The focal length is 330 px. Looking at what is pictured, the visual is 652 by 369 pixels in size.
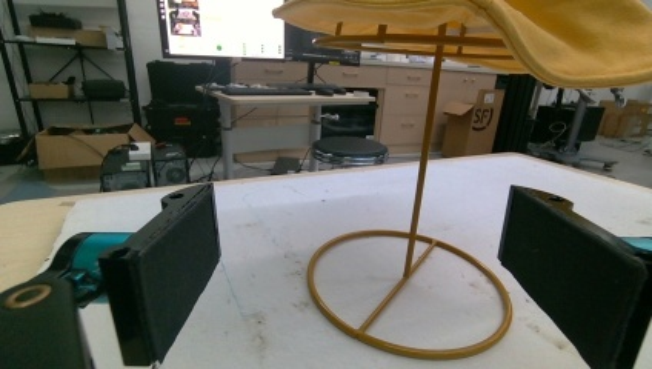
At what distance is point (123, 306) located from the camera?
0.061 m

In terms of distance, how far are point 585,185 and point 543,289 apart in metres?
0.603

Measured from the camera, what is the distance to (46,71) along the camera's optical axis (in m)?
2.576

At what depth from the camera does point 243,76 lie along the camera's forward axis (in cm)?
248.2

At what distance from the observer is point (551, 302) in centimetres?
8.0

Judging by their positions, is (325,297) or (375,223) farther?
(375,223)

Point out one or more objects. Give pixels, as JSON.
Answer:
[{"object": "hat brim", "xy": [538, 36]}]

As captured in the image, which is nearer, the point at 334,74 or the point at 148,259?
the point at 148,259

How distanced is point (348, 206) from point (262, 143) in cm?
163.7

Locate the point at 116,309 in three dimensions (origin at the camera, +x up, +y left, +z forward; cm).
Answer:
(-2.3, 3.9, 6.1)

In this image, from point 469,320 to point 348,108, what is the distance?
272.6cm

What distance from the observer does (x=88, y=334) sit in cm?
20.6

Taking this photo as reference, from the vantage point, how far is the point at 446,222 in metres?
0.388

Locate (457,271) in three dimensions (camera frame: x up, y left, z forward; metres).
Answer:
(-0.076, -0.116, 0.294)

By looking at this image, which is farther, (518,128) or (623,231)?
(518,128)

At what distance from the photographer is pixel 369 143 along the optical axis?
144.8 cm

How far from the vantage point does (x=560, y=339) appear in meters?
0.224

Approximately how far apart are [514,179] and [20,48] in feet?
11.001
